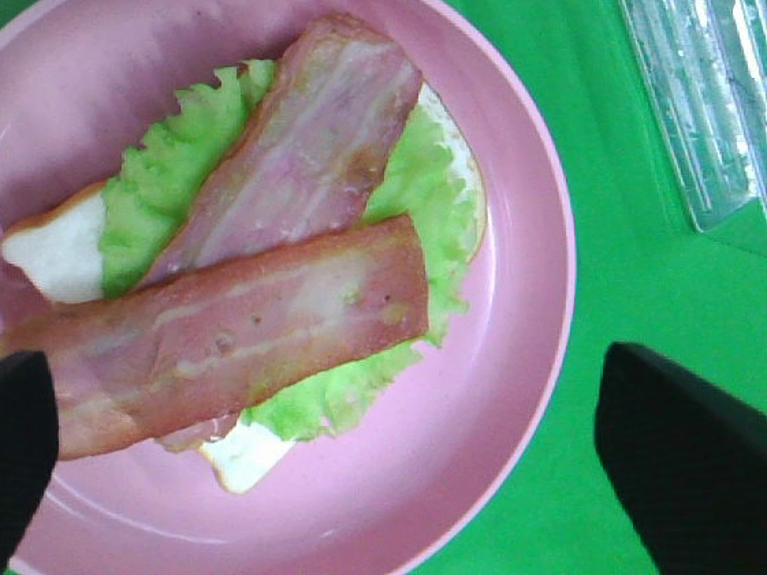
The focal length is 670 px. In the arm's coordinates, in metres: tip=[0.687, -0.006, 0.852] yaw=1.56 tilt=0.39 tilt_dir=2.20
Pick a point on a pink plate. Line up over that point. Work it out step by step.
Pink plate: at (36, 120)
Spot straight below the gripper: (235, 289)
Offset right in the picture ≈ -0.053 m
Offset up in the picture ≈ 0.046 m
Picture right, in the arm's axes = (cos(yaw), sin(yaw)) = (cos(1.56), sin(1.56)) = (0.011, 1.000)
Picture up, in the arm's axes = (-sin(yaw), cos(yaw)) = (-1.000, 0.011)
Move = offset right × picture right + offset up × picture up = -0.053 × (0.011, 1.000) + 0.046 × (-1.000, 0.011) = (-0.047, -0.052) m
Target = tip + move = (0.687, -0.006) + (-0.047, -0.052) = (0.640, -0.058) m
Length of the move = √((-0.047)² + (-0.052)²) = 0.070 m
Lined up before the move (within 0.02 m)? 0.070 ≥ 0.02, so no
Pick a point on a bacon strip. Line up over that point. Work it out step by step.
Bacon strip: at (160, 359)
Spot straight below the gripper: (235, 289)
Offset right in the picture ≈ -0.021 m
Offset up in the picture ≈ -0.020 m
Picture right, in the arm's axes = (cos(yaw), sin(yaw)) = (cos(1.56), sin(1.56)) = (0.011, 1.000)
Picture up, in the arm's axes = (-sin(yaw), cos(yaw)) = (-1.000, 0.011)
Move = offset right × picture right + offset up × picture up = -0.021 × (0.011, 1.000) + (-0.020) × (-1.000, 0.011) = (0.020, -0.021) m
Target = tip + move = (0.687, -0.006) + (0.020, -0.021) = (0.707, -0.027) m
Length of the move = √(0.020² + (-0.021)²) = 0.029 m
Lined up before the move (within 0.02 m)? 0.029 ≥ 0.02, so no
